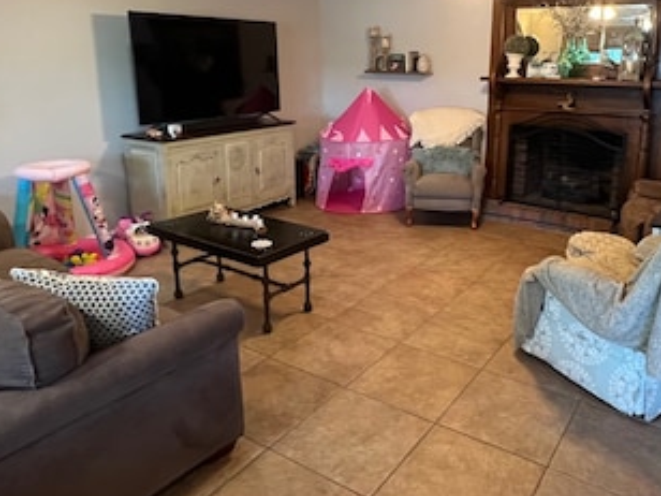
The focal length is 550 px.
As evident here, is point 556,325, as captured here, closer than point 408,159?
Yes

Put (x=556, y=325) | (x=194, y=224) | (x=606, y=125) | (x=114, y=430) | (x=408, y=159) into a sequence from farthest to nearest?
(x=408, y=159)
(x=606, y=125)
(x=194, y=224)
(x=556, y=325)
(x=114, y=430)

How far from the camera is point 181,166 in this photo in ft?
15.2

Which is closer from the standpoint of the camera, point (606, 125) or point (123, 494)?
point (123, 494)

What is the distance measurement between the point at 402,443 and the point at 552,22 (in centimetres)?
395

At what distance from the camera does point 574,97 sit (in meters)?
4.48

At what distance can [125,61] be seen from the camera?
15.2 feet

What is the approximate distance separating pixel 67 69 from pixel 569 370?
402 cm

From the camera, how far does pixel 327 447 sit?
7.76 ft

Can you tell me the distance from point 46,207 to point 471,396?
3.14m

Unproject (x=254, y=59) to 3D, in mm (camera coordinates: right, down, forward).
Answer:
(-679, -1832, 5244)

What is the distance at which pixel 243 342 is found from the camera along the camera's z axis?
3174 mm

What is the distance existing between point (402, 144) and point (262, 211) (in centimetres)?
150

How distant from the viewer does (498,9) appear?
472 centimetres

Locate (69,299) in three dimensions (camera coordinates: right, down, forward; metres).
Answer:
(-0.81, 0.14, 1.97)

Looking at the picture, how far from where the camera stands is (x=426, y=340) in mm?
3074

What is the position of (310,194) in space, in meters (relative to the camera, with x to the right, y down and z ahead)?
(-0.16, -0.61, 5.98)

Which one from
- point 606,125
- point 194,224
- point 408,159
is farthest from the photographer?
point 408,159

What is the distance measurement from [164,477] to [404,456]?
0.87m

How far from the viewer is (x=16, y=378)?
1.71m

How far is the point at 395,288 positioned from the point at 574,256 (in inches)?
48.2

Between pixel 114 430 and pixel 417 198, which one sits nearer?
pixel 114 430

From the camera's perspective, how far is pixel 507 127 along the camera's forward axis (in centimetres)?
494
